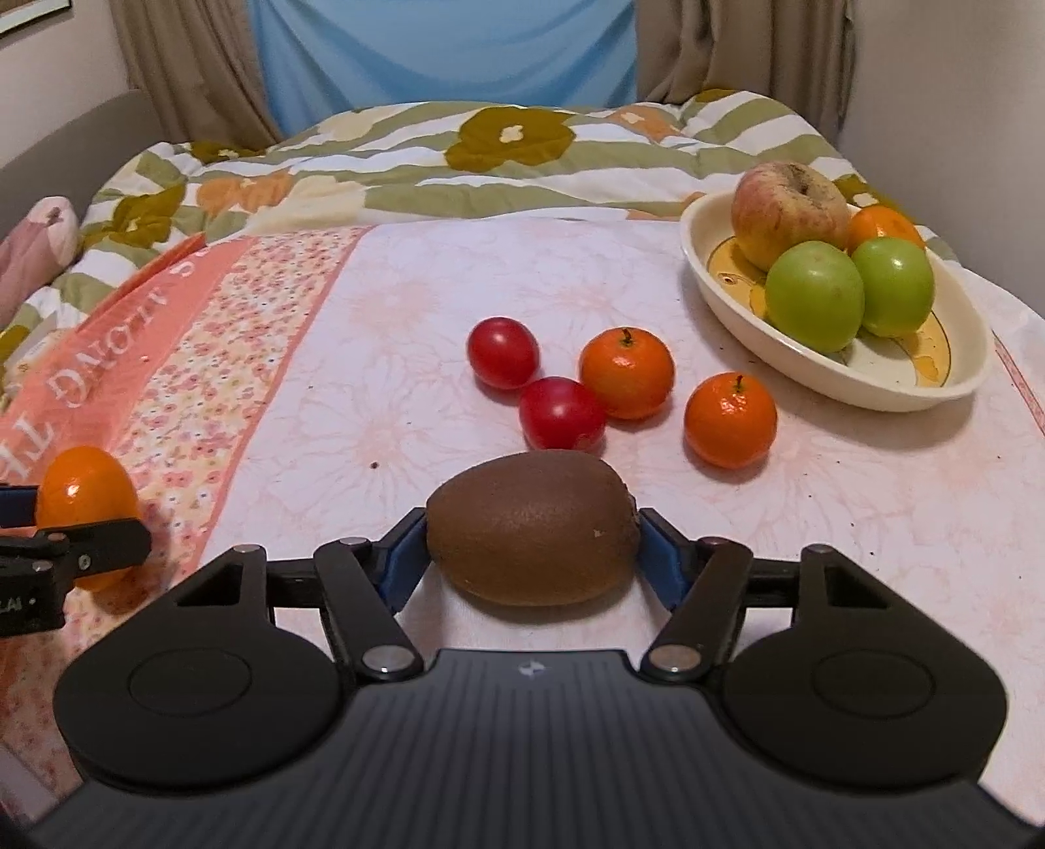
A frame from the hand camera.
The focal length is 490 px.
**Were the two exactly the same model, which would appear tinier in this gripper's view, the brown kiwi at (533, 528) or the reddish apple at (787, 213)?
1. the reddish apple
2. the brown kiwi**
1

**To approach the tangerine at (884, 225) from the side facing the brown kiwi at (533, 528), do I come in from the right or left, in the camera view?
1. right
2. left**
2

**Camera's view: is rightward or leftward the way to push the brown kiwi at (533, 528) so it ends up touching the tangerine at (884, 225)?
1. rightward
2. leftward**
1

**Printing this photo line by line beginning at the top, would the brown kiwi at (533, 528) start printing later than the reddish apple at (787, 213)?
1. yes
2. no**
1

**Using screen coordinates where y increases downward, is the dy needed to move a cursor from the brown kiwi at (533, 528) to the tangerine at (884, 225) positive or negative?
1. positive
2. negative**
2

